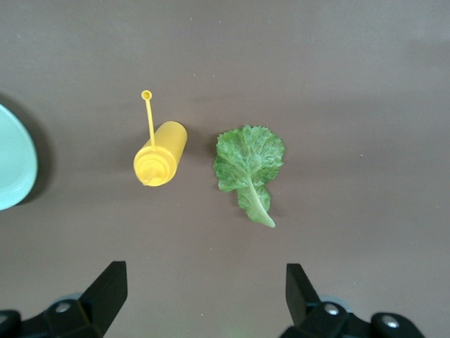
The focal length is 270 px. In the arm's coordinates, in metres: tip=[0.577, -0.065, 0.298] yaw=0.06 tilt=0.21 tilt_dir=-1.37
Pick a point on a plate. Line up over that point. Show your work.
Plate: at (17, 151)
Spot straight below the gripper: (212, 148)
Gap right in the picture ~ -0.305 m
Gap up in the picture ~ 0.006 m
Picture right, in the arm's axes = (cos(yaw), sin(yaw)) = (cos(0.06), sin(0.06)) = (0.998, 0.060)
Picture up, in the arm's axes = (-sin(yaw), cos(yaw)) = (-0.060, 0.998)
Move = gap right * picture right + gap up * picture up = -0.305 * (0.998, 0.060) + 0.006 * (-0.060, 0.998) = (-0.305, -0.012) m
Target = tip + move = (0.577, -0.065) + (-0.305, -0.012) = (0.272, -0.077) m
Distance to move = sqrt((-0.305)**2 + (-0.012)**2) = 0.305 m
Lined up already (within 0.02 m)? 0.305 >= 0.02, so no
